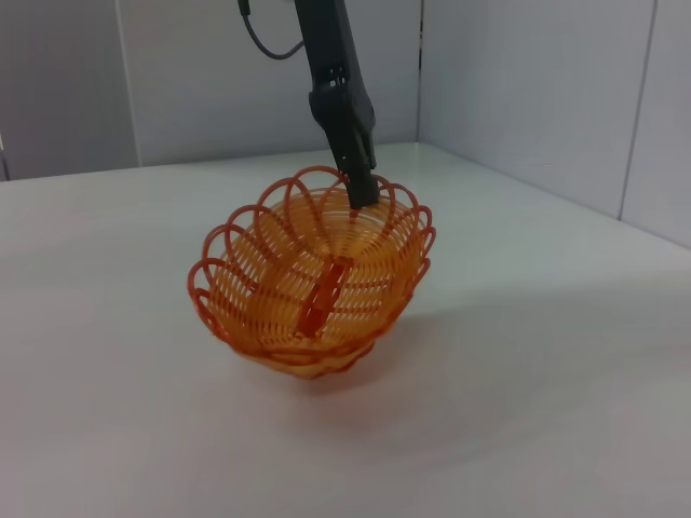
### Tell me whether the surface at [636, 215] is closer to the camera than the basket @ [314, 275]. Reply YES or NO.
NO

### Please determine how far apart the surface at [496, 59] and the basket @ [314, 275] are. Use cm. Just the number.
47

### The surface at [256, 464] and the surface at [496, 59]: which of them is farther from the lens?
surface at [496, 59]

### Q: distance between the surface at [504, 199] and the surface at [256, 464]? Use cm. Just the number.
48

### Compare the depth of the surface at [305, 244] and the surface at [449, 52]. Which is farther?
surface at [449, 52]

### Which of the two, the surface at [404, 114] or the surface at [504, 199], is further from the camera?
surface at [404, 114]

